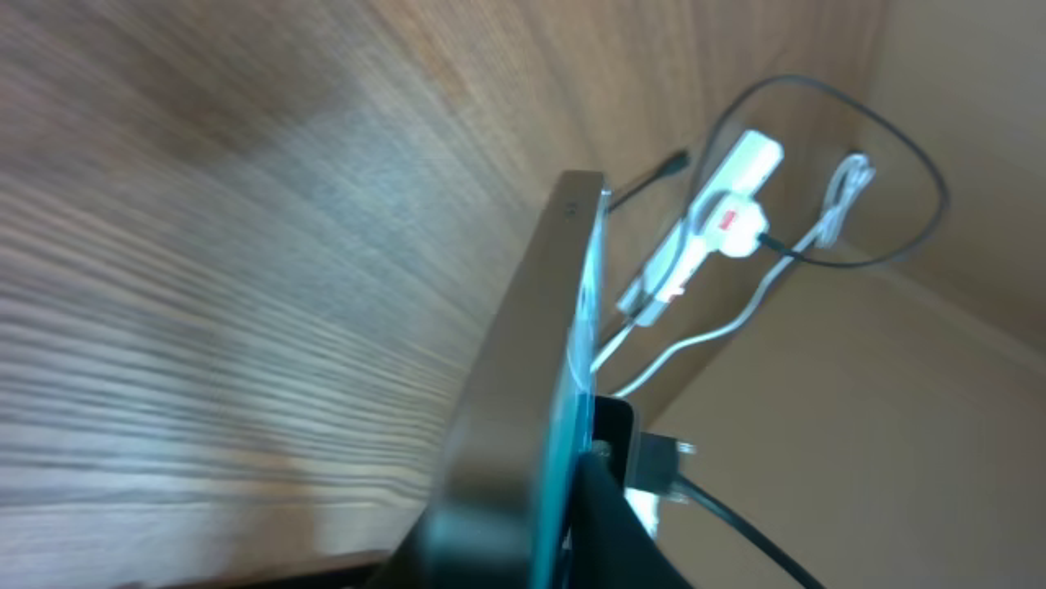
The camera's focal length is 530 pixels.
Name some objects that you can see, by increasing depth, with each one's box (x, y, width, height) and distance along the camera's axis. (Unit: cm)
- black cable: [606, 149, 84, 65], 41.9 cm
- white power plug: [701, 195, 67, 64], 45.2 cm
- white power strip: [618, 129, 165, 197], 45.9 cm

